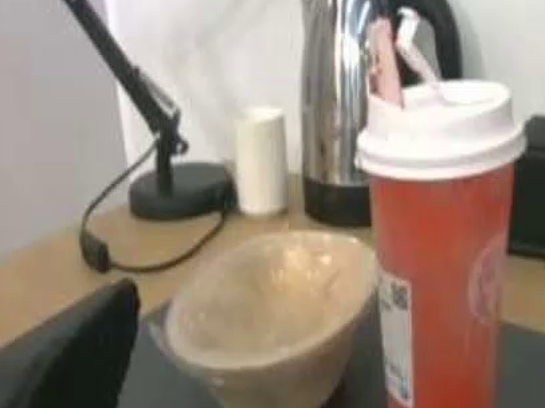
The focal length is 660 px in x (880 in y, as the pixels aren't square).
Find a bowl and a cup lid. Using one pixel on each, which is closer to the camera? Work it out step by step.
Bowl: at (266, 317), depth: about 56.7 cm
Cup lid: at (462, 132), depth: about 31.4 cm
Compare the depths: 31.4 < 56.7
Closer: cup lid
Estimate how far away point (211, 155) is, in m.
1.155
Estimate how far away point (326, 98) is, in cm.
79.4
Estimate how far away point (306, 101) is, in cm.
82.2
